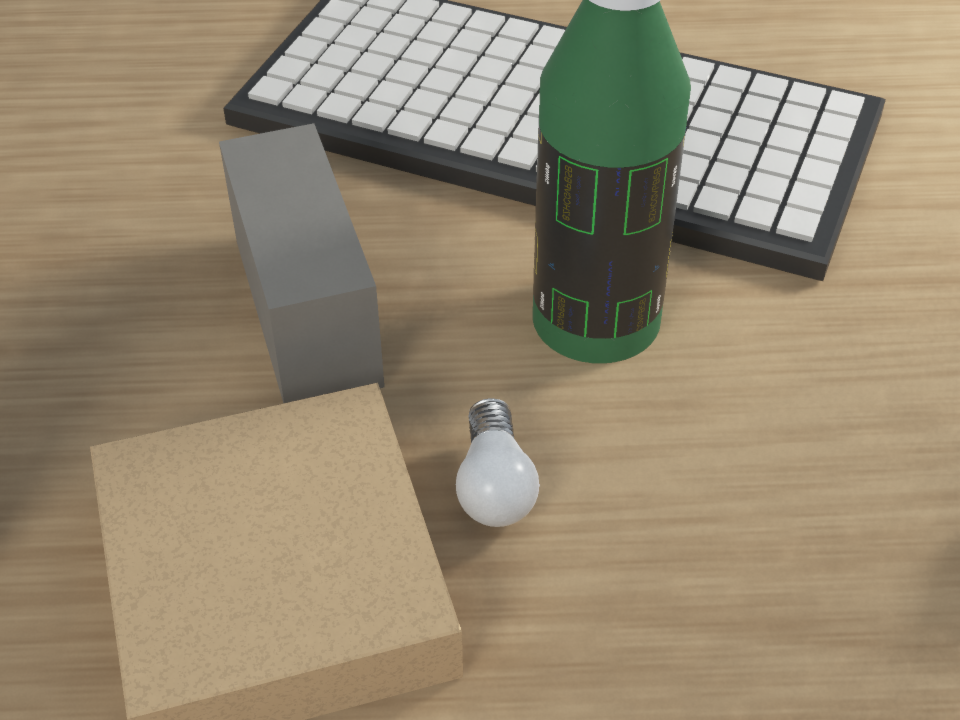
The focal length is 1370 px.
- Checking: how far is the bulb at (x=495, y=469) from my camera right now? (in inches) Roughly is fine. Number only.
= 20
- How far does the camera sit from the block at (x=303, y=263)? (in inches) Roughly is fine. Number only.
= 21
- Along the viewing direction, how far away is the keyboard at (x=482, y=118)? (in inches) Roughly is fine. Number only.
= 26
